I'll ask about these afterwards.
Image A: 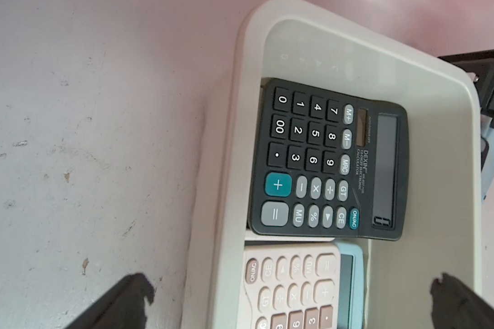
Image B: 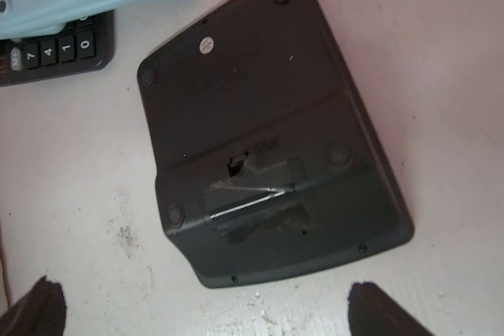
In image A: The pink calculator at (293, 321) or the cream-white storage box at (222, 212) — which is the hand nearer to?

the cream-white storage box

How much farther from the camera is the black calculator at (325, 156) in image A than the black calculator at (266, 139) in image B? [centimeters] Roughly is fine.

12 centimetres

